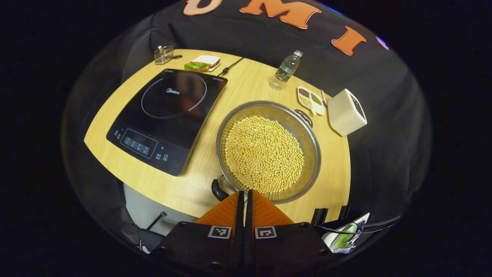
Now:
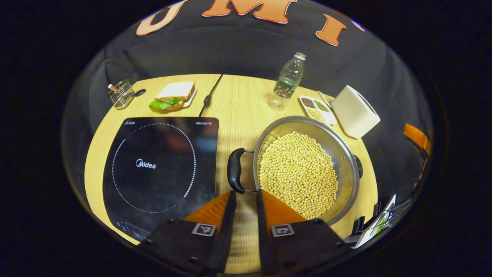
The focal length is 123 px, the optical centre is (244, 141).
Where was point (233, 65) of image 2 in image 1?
[254, 53]
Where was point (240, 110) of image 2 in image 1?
[246, 82]
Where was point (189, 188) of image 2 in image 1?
[194, 106]
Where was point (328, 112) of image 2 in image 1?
[320, 105]
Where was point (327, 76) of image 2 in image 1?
[332, 79]
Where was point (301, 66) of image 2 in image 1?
[298, 60]
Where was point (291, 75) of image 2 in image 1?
[288, 65]
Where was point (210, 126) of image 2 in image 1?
[221, 82]
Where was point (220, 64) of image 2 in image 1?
[244, 50]
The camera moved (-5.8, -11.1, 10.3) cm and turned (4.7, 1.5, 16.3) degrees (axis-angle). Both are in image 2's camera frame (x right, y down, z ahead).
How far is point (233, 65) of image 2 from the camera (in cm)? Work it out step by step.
Match in image 1: (254, 53)
Lens distortion: too large to triangulate
Depth by eye ≈ 43.6 cm
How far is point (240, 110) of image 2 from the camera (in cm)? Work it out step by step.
Match in image 1: (246, 82)
Lens distortion: too large to triangulate
Depth by eye ≈ 32.4 cm
